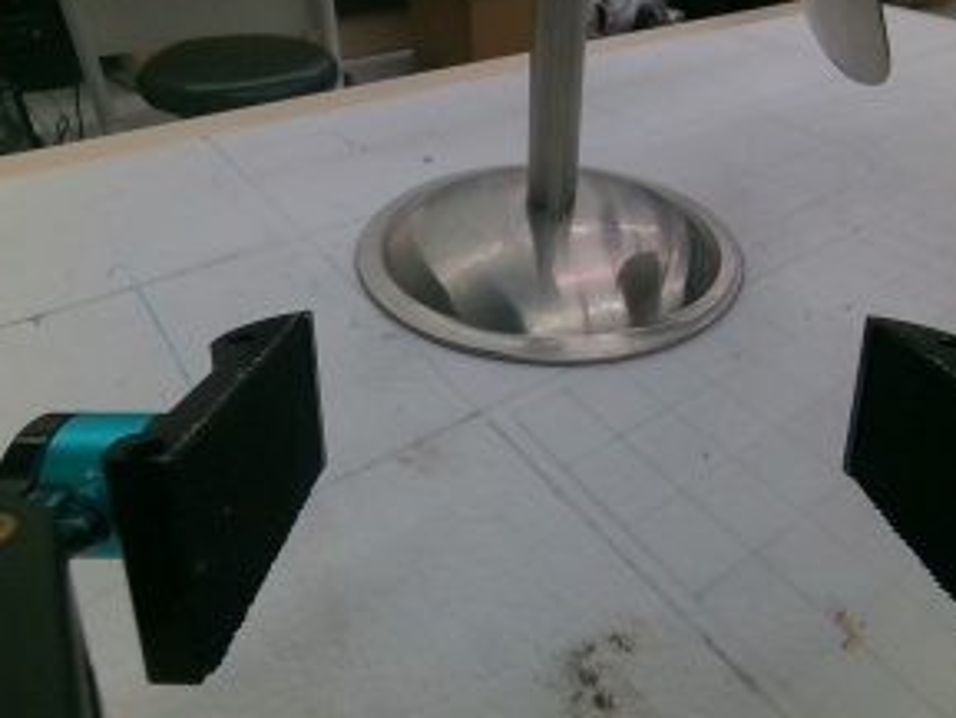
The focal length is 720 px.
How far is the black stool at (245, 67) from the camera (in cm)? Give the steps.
Physical span ≈ 29.2 cm
Opposite edges: (137, 88), (325, 52)
Span in pixels = sqrt((325 - 137)^2 + (88 - 52)^2) = 191 px
Depth = focal length * physical span / span in pixels = 720 * 29.2 / 191 = 110.1 cm
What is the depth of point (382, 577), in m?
0.166
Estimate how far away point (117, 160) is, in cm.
35.3
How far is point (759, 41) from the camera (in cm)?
54.3
